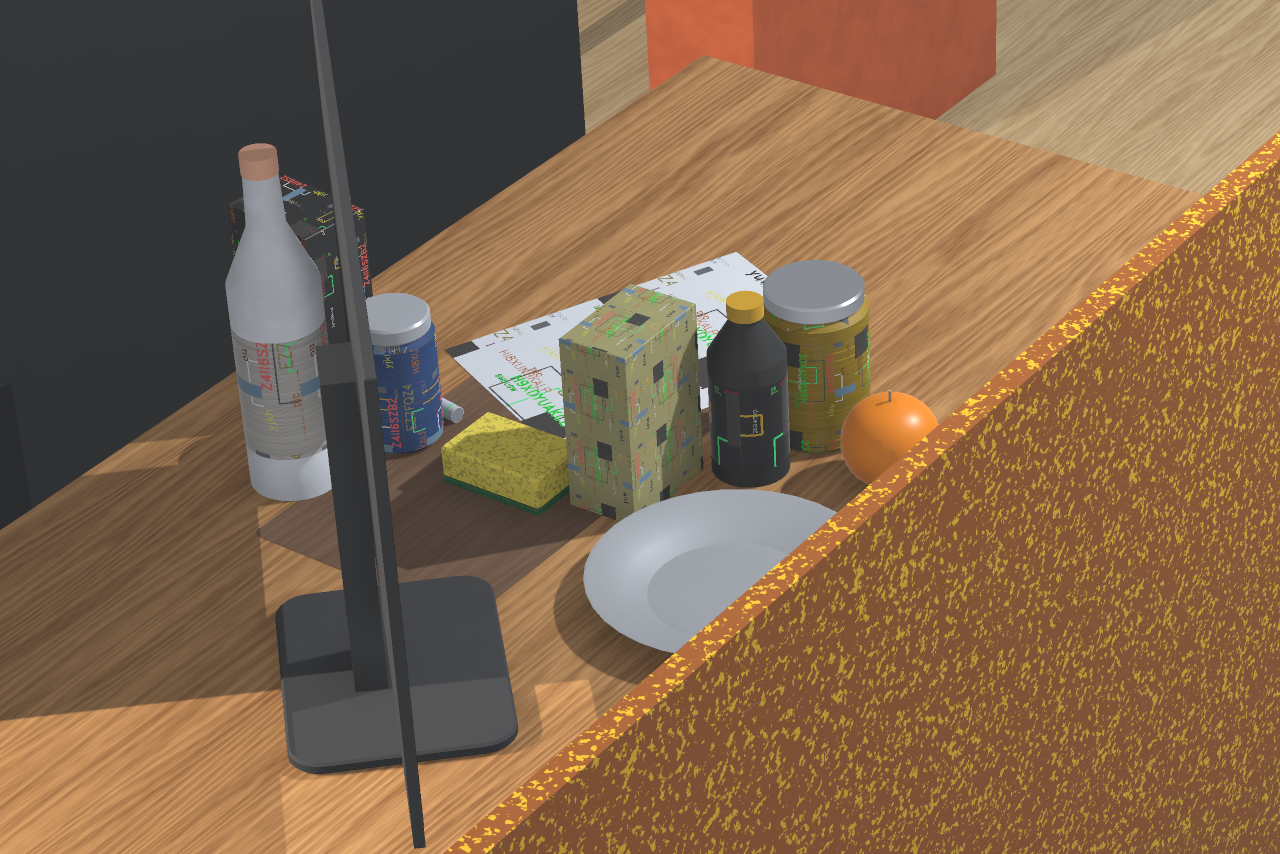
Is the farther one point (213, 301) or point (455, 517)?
point (213, 301)

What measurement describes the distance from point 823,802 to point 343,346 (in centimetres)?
52.7

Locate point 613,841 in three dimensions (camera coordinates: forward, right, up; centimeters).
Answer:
(203.7, -1.5, -24.0)

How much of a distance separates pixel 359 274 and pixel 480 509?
0.59 meters

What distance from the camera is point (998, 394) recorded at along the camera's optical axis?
2294 mm

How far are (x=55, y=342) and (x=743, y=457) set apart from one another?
2.158 feet

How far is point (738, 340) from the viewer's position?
2.80m

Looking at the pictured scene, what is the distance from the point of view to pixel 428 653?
2667 mm

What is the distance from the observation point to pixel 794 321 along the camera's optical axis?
2.83 meters

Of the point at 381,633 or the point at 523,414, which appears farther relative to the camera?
the point at 523,414

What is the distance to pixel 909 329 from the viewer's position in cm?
305.0

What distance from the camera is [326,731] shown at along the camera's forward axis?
8.501ft

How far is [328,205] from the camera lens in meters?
2.92

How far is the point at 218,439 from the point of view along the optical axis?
9.696 feet

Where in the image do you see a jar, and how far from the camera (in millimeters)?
(406, 371), 2873 millimeters

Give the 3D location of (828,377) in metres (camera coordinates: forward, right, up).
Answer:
(2.846, 0.152, 0.040)

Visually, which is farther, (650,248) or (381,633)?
(650,248)

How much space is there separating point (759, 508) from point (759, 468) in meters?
0.06
